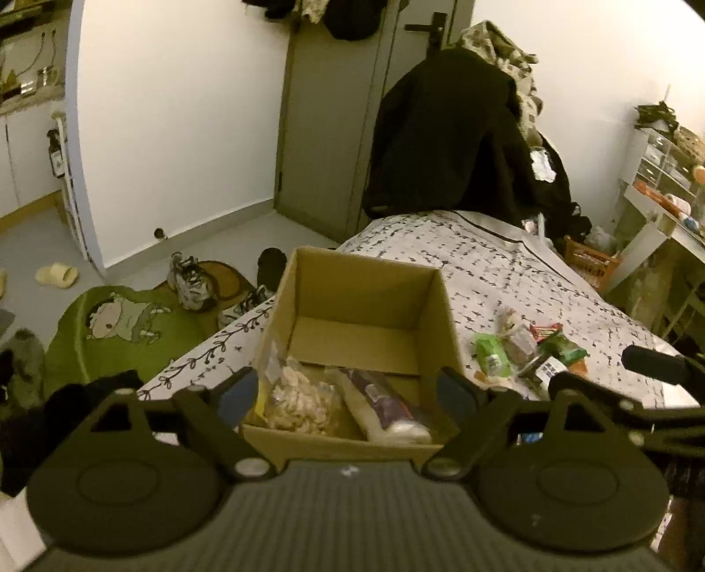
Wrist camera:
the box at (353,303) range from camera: 37.2 cm
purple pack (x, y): (384,403)
